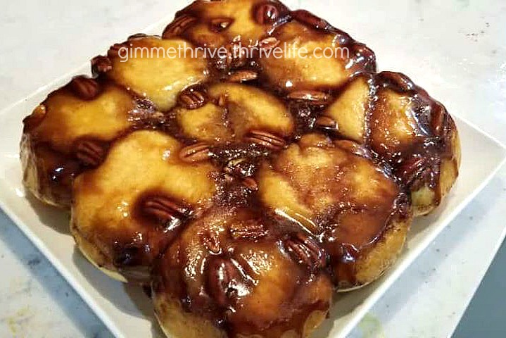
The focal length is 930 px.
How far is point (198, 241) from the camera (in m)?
0.499
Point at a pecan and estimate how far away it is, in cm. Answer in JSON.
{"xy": [223, 280], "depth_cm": 48.5}
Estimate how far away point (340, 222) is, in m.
0.513
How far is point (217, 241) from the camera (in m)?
0.499
